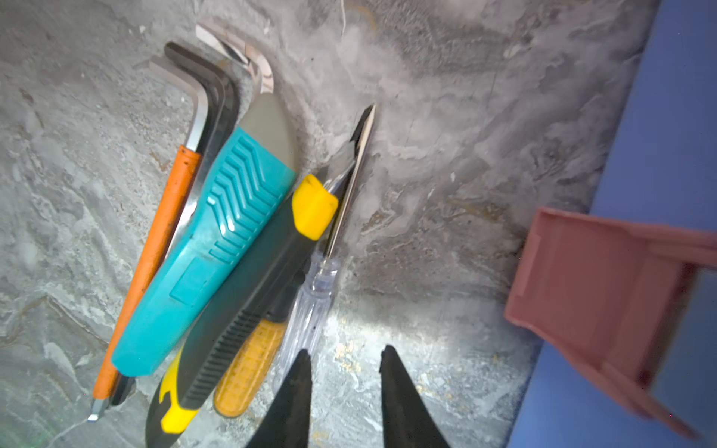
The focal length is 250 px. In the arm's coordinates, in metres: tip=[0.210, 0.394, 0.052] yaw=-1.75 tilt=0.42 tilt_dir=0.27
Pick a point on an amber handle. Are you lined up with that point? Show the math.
Amber handle: pixel (248, 364)
Spot straight below the gripper: (352, 314)
Error right in the picture ≈ -0.048 m
Error up in the picture ≈ -0.018 m
Picture right, in the arm's axes = (cos(yaw), sin(yaw)) = (cos(-1.75), sin(-1.75)) = (-0.178, -0.984)
Picture up, in the arm's axes = (-sin(yaw), cos(yaw)) = (0.984, -0.178)
Move = error right × picture right + error up × picture up = -0.048 × (-0.178, -0.984) + (-0.018) × (0.984, -0.178) = (-0.009, 0.050) m
New position = tip + move = (0.210, 0.394) + (-0.009, 0.050) = (0.201, 0.444) m
Length of the move = √((-0.009)² + 0.050²) = 0.051 m
Lined up (within 0.02 m)? 0.051 ≥ 0.02, so no
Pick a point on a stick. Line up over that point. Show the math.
Stick: pixel (155, 256)
Spot straight below the gripper: (352, 314)
Error right in the picture ≈ -0.109 m
Error up in the picture ≈ 0.027 m
Picture right, in the arm's axes = (cos(yaw), sin(yaw)) = (cos(-1.75), sin(-1.75)) = (-0.178, -0.984)
Picture up, in the arm's axes = (-sin(yaw), cos(yaw)) = (0.984, -0.178)
Move = error right × picture right + error up × picture up = -0.109 × (-0.178, -0.984) + 0.027 × (0.984, -0.178) = (0.046, 0.102) m
New position = tip + move = (0.210, 0.394) + (0.046, 0.102) = (0.256, 0.496) m
Length of the move = √(0.046² + 0.102²) = 0.112 m
Lined up to begin with (within 0.02 m)? 0.112 ≥ 0.02, so no
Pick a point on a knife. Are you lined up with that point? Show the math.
Knife: pixel (248, 295)
Spot straight below the gripper: (352, 314)
Error right in the picture ≈ -0.041 m
Error up in the picture ≈ 0.019 m
Picture right, in the arm's axes = (cos(yaw), sin(yaw)) = (cos(-1.75), sin(-1.75)) = (-0.178, -0.984)
Picture up, in the arm's axes = (-sin(yaw), cos(yaw)) = (0.984, -0.178)
Move = error right × picture right + error up × picture up = -0.041 × (-0.178, -0.984) + 0.019 × (0.984, -0.178) = (0.026, 0.037) m
New position = tip + move = (0.210, 0.394) + (0.026, 0.037) = (0.236, 0.431) m
Length of the move = √(0.026² + 0.037²) = 0.045 m
Lined up (within 0.02 m)? 0.045 ≥ 0.02, so no
